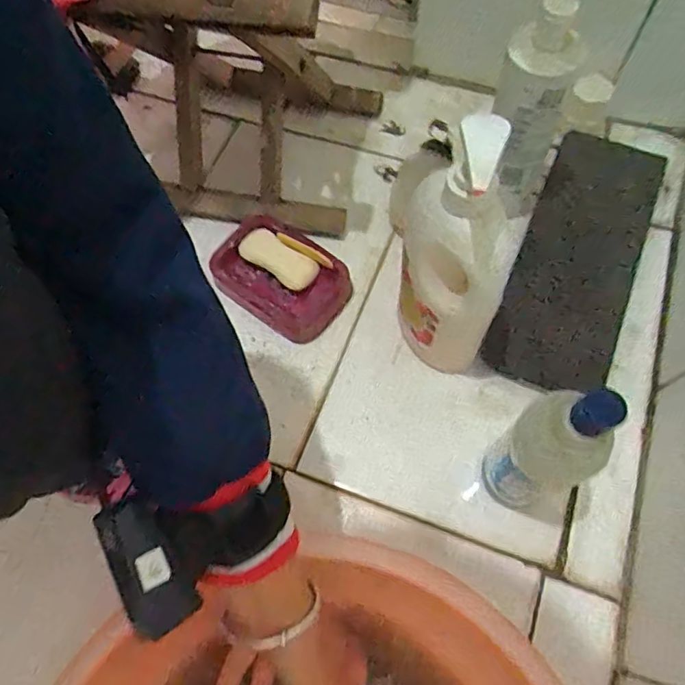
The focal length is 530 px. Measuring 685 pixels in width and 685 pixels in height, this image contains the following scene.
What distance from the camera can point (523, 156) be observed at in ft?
1.73

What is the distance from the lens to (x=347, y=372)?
1.823 ft

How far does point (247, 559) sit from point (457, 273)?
0.818 ft

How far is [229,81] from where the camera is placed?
0.70m

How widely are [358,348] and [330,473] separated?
0.13 m

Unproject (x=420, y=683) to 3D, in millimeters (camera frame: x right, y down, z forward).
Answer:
(59, 258, 404)

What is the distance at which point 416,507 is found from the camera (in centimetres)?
49.2

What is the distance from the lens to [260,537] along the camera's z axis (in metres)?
0.29

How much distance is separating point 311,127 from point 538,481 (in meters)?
0.52

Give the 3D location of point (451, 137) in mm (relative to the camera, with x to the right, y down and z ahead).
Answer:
(133, -251, 653)

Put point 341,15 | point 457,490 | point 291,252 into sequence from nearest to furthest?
point 457,490 < point 291,252 < point 341,15

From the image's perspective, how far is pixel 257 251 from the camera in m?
0.58

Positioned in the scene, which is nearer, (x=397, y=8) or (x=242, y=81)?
(x=242, y=81)

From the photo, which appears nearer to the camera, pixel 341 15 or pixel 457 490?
pixel 457 490

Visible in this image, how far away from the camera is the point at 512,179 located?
559 millimetres

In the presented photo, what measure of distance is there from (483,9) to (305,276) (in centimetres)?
53.3

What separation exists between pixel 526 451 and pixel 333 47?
643 mm

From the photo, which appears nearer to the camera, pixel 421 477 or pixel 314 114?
pixel 421 477

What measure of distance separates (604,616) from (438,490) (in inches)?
6.49

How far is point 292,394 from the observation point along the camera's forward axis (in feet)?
1.79

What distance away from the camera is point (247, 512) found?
0.29 meters

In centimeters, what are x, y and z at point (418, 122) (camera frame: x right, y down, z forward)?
(9.7, -27.8, 67.4)

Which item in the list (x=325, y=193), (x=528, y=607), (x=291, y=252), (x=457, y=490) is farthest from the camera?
(x=325, y=193)
